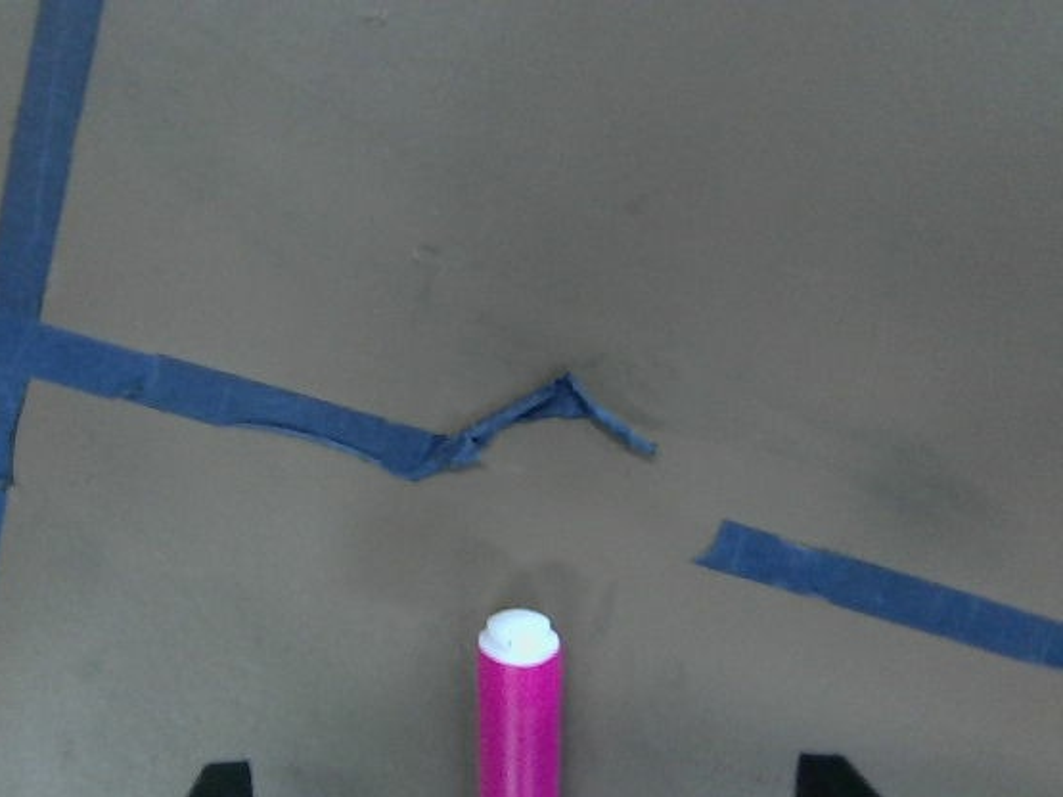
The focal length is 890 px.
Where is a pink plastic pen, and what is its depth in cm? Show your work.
Position in the image: (520, 646)
Edge pixels: (479, 764), (558, 764)
Span in pixels = 558 - 479 = 79 px
Physical span ≈ 1.5 cm
Distance from the camera = focal length · physical span / span in pixels = 890 · 1.5 / 79 = 16.9 cm
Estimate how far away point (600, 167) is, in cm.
15.5
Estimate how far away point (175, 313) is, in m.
0.16
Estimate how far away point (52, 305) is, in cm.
15.8
